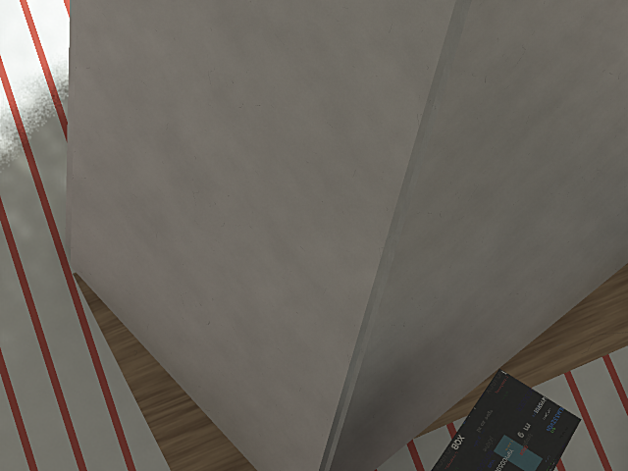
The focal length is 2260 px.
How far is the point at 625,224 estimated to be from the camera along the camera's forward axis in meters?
1.505

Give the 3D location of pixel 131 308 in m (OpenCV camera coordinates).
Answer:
(-0.122, 0.049, 1.511)

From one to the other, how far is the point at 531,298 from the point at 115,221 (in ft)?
0.898

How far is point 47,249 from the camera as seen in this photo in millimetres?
1565

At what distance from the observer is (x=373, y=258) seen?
3.808 ft

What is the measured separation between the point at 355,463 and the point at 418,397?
0.197 ft

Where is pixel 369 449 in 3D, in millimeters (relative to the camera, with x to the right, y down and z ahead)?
(36, 138, 1456)

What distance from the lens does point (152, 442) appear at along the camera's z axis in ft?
4.947

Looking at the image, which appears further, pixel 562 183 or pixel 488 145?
pixel 562 183

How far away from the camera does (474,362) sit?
1.488 metres

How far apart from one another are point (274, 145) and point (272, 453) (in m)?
0.344

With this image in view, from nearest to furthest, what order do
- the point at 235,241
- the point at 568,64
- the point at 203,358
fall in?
1. the point at 568,64
2. the point at 235,241
3. the point at 203,358

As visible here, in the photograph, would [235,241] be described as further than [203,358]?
No

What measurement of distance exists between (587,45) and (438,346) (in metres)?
0.310

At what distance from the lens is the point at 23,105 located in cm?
161.6

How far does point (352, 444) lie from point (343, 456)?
0.47 inches

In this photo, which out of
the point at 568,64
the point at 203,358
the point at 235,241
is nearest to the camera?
the point at 568,64

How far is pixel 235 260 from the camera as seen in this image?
4.309 ft

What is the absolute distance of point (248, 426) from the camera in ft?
4.813

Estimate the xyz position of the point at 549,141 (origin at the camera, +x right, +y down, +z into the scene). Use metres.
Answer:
(0.125, -0.050, 1.206)

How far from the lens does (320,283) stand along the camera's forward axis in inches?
48.58

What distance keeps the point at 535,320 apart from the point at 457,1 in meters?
0.608
